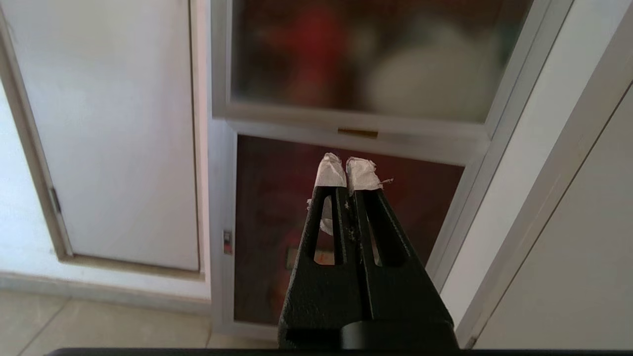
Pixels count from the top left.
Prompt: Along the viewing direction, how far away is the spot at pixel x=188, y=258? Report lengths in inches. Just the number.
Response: 49

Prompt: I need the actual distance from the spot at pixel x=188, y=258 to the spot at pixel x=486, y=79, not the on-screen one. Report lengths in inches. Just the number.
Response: 46

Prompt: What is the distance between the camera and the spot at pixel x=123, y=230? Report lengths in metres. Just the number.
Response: 1.20

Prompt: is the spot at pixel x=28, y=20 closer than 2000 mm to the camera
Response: yes

